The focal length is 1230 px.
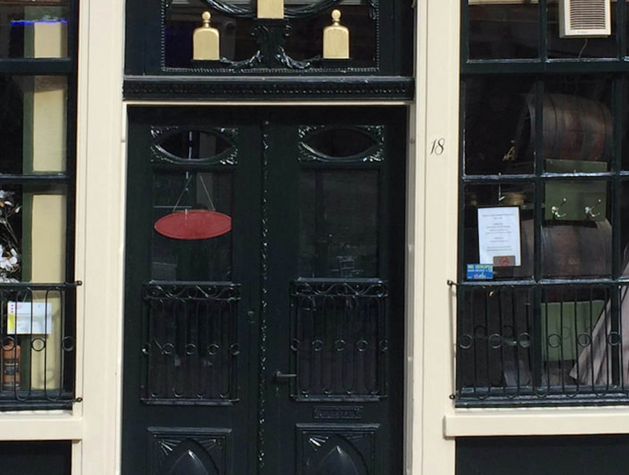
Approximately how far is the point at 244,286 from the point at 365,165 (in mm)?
1010

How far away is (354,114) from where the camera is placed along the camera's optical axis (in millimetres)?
7285

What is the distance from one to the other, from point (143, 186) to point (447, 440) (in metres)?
2.29

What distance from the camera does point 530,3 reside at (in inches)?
286

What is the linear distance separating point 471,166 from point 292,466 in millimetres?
2046

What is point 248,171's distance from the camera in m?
7.26

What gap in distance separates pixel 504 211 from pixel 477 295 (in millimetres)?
521

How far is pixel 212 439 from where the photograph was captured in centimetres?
728

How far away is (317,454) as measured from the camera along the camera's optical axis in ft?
24.1

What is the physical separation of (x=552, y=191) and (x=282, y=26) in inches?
73.5

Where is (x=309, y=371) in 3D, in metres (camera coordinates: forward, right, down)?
(7.30, -0.03, 0.78)

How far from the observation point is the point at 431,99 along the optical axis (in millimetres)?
7105

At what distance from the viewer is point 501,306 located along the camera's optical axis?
7.28 meters

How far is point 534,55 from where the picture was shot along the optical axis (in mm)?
7261

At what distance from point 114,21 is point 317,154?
141cm

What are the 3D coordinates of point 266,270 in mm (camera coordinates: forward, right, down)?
(7231, -284, 189)

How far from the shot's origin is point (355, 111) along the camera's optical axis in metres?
7.28

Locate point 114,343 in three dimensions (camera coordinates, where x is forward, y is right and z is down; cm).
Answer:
(710, -115, 60)
